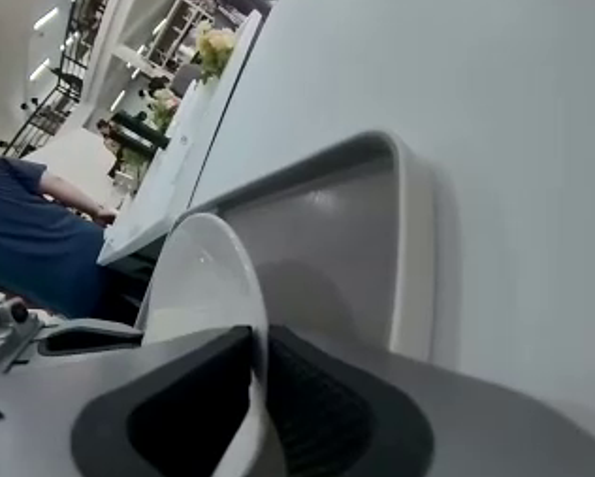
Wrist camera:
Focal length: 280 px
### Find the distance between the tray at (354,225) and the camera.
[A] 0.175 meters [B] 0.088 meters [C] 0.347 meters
[A]

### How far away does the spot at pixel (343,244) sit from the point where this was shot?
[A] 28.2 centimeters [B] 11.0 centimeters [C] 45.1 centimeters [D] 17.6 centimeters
[D]

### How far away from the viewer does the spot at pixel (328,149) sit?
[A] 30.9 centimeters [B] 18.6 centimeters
[B]

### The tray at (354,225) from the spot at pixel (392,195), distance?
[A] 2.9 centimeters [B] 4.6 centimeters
[A]

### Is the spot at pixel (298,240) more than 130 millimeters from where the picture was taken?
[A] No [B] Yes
[B]

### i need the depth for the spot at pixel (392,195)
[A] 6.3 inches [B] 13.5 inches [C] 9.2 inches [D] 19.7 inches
[A]

